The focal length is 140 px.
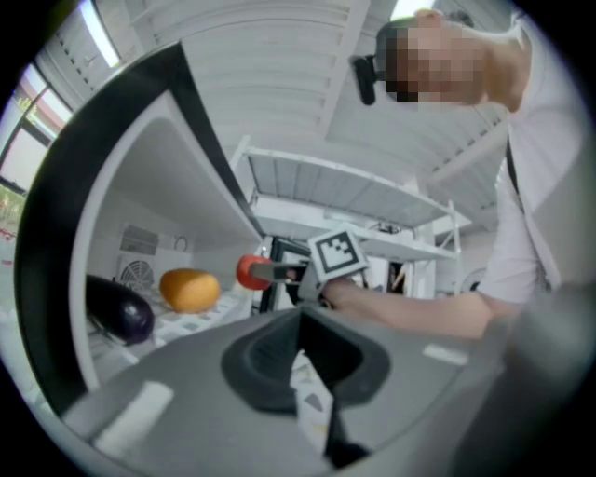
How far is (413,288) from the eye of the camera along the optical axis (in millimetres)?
1309

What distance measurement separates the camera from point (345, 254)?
0.609 ft

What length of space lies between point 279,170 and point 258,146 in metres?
0.868

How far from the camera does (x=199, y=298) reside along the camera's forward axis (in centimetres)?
15.2

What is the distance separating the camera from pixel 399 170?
159.0cm

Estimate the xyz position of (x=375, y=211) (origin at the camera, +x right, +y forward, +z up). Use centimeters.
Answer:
(77.5, 131.8, 27.8)

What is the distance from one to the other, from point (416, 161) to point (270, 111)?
2110mm

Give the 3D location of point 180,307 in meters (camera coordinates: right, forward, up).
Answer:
(-0.149, 0.133, -0.086)

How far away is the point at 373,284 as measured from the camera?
3.283 m

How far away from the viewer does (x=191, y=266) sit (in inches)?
13.39

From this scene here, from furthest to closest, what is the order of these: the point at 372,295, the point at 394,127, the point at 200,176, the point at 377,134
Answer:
1. the point at 377,134
2. the point at 394,127
3. the point at 372,295
4. the point at 200,176

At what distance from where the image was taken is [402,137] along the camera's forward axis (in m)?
1.285

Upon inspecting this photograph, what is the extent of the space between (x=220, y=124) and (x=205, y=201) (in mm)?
2250

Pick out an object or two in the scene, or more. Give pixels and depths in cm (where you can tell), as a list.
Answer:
- eggplant (122, 313)
- held apple (244, 273): 25.2 cm

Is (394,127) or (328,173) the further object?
(394,127)

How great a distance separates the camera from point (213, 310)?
0.626 ft

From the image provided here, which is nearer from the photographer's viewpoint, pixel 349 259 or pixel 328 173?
pixel 349 259

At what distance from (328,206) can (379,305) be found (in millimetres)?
1327
